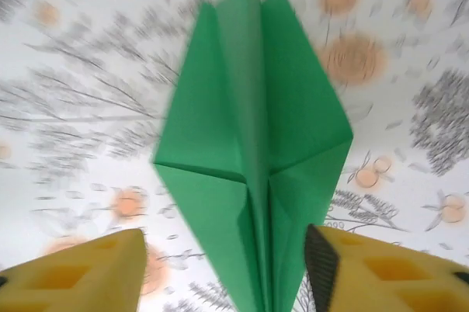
The paper plane is located 55 mm from the end effector's fingertips.
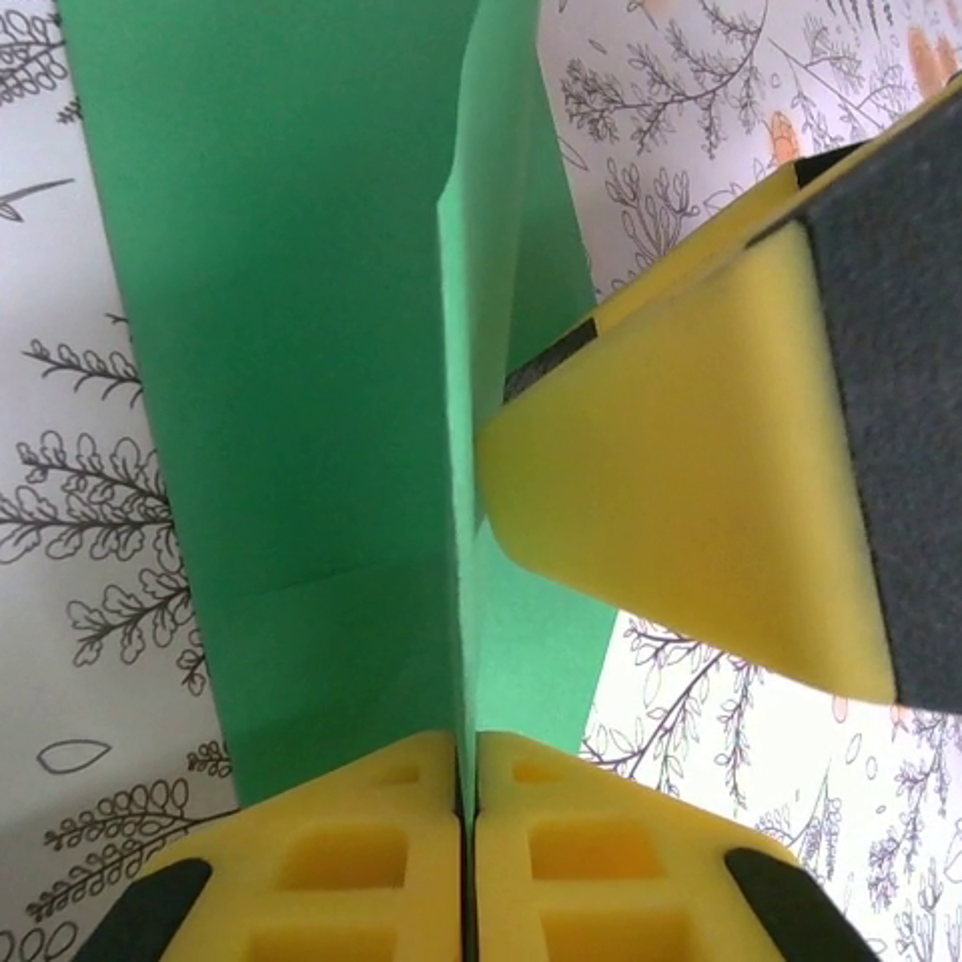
The green paper seen at [307, 301] is located 66 mm from the end effector's fingertips.
